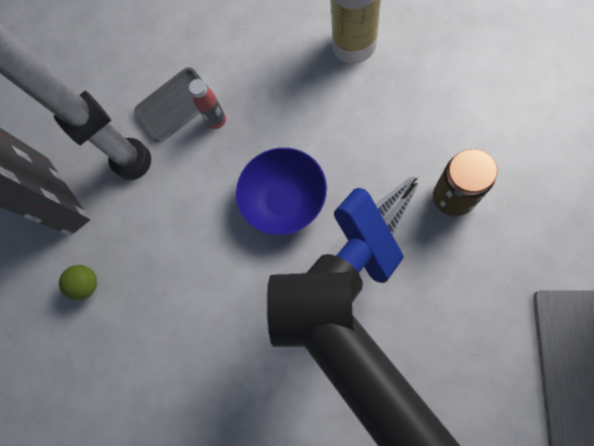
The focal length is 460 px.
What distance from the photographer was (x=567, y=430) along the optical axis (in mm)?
731

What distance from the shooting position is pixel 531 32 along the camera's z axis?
36.57 inches

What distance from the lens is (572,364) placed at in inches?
29.76

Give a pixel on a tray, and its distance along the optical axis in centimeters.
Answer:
(168, 106), 97.2 centimeters

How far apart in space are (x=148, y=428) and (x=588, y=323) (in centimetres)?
77.0

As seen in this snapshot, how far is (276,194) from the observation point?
2.930 feet

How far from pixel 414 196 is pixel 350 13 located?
13.27 inches

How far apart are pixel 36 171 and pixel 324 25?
64.4 centimetres

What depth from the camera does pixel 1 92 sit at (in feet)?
3.40

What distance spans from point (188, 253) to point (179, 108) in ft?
1.03

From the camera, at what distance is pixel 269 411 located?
0.79 metres

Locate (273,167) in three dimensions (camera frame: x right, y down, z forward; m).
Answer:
(-0.048, -0.105, 0.892)

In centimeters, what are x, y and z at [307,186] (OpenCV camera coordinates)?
(1.9, -6.9, 88.5)

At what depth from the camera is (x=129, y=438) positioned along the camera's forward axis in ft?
2.63

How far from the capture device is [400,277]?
831 mm
